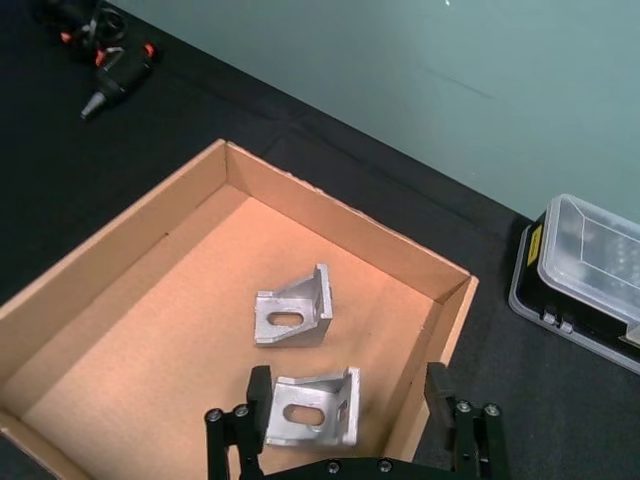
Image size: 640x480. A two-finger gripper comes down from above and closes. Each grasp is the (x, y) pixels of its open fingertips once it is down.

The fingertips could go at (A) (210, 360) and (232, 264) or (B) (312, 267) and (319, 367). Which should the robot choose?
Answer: B

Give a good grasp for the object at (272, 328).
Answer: [[290, 278], [304, 355]]

